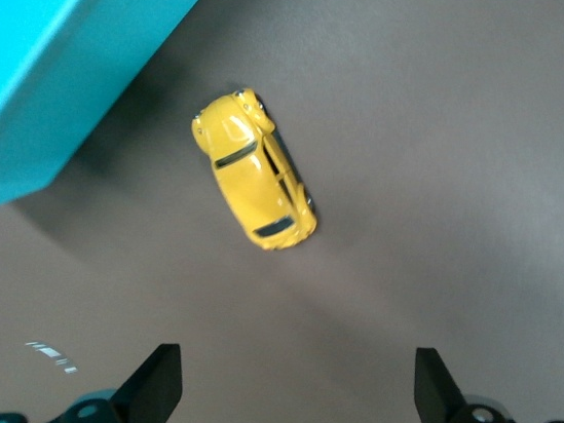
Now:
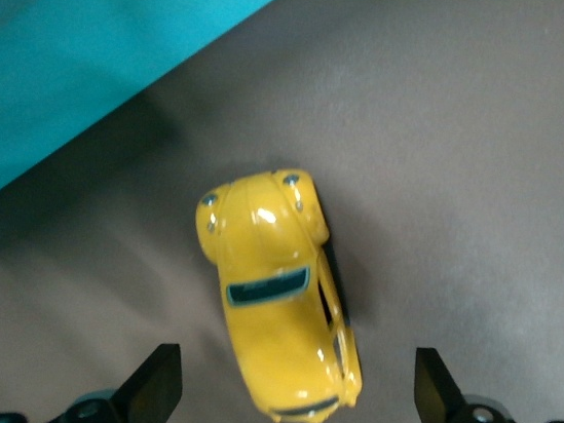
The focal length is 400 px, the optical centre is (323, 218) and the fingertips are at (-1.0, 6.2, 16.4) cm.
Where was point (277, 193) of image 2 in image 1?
[233, 102]
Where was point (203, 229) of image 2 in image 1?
[196, 133]
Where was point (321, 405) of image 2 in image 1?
[282, 220]
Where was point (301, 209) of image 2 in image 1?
[247, 108]
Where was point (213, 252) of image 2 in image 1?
[204, 146]
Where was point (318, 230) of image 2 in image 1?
[263, 120]
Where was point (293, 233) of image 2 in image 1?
[244, 122]
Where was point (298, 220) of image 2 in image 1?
[246, 114]
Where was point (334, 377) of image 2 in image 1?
[286, 206]
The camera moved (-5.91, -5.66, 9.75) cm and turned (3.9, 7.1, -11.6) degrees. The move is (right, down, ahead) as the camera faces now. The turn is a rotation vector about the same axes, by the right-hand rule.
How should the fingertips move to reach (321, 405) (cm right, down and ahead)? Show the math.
Same point in image 1: (282, 220)
Lens distortion: small
Without the rotation = (282, 220) rotated by (-3.9, -7.1, 11.6) degrees = (229, 234)
Disparity in y = 234 - 405 = -171 px
Pixels from centre = 234 - 218 = 16 px
Depth = (focal length * move down - pixels from centre * move ahead) / disparity = (400 * (-5.66) - 16 * 9.75) / (-171) = (-2264 - 156) / (-171) = -2420 / (-171) = 14.2 cm
Right of the camera = (x - centre x) * depth / focal length = (321 - 323) * 14.2 / 400 = -0.1 cm
Down from the camera = (y - centre y) * depth / focal length = (405 - 218) * 14.2 / 400 = 6.6 cm
Offset = (right, down, depth) - fingertips = (-0.1, 6.6, 14.2) - (-1.0, 6.2, 16.4) = (0.9, 0.4, -2.2) cm
Between the fingers? yes
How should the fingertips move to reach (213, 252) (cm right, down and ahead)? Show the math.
Same point in image 1: (204, 146)
Lens distortion: small
Without the rotation = (204, 146) rotated by (-3.9, -7.1, 11.6) degrees = (165, 143)
Disparity in y = 143 - 252 = -109 px
Pixels from centre = 143 - 218 = -75 px
Depth = (focal length * move down - pixels from centre * move ahead) / disparity = (400 * (-5.66) - (-75) * 9.75) / (-109) = (-2264 - (-731.25)) / (-109) = -1532.75 / (-109) = 14.1 cm
Right of the camera = (x - centre x) * depth / focal length = (213 - 323) * 14.1 / 400 = -3.9 cm
Down from the camera = (y - centre y) * depth / focal length = (252 - 218) * 14.1 / 400 = 1.2 cm
Offset = (right, down, depth) - fingertips = (-3.9, 1.2, 14.1) - (-1.0, 6.2, 16.4) = (-2.9, -5.0, -2.3) cm
Between the fingers? no
